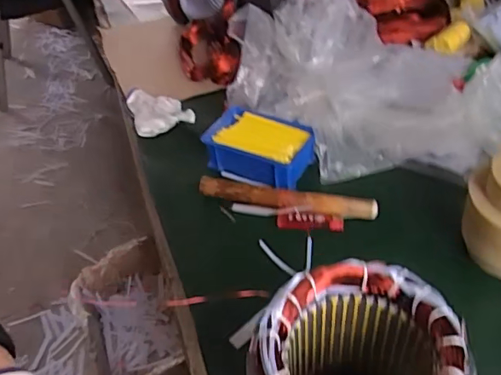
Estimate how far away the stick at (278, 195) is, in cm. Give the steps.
Edge pixels: (199, 187), (378, 212)
Actual span ≈ 24.1 cm
Apparent span = sqrt((378 - 199)^2 + (212 - 187)^2) = 181 px
Focal length ≈ 490 px
Depth = focal length * actual span / apparent span = 490 * 24.1 / 181 = 65.2 cm
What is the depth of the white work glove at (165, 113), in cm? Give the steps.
Edge pixels: (131, 113), (194, 113)
Actual span ≈ 10.4 cm
Apparent span = 194 - 131 = 63 px
Depth = focal length * actual span / apparent span = 490 * 10.4 / 63 = 80.9 cm
